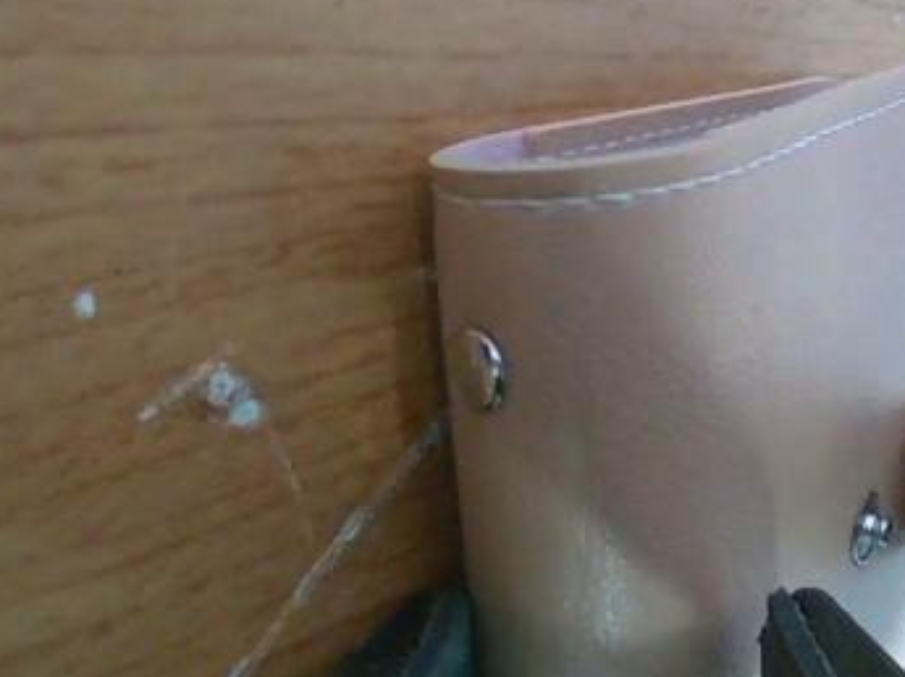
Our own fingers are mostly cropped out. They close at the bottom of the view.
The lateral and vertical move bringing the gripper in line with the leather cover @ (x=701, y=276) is 7 mm to the right and 37 mm up.
